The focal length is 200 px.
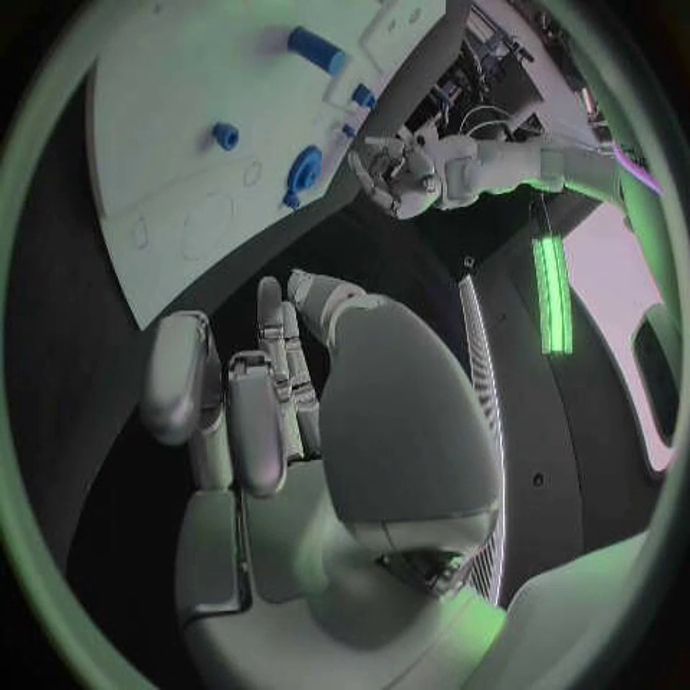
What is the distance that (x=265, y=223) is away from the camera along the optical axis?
10.07 inches

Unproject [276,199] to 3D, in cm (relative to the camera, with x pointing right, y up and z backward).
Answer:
(-8.9, 16.4, -23.5)

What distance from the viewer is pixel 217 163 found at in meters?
0.11

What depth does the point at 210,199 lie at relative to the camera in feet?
0.43

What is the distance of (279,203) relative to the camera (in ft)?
0.82

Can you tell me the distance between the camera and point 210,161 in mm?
103

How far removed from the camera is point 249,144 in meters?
0.12

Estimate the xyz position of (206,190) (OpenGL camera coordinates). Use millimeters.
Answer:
(-112, 103, -119)

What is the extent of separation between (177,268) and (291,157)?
0.538ft

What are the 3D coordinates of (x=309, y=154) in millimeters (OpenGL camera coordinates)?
(-39, 196, -203)

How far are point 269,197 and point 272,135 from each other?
85mm

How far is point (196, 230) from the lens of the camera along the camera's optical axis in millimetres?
139

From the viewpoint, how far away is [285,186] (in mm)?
229

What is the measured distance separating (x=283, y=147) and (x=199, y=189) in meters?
0.10

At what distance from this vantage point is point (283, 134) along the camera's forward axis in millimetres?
148
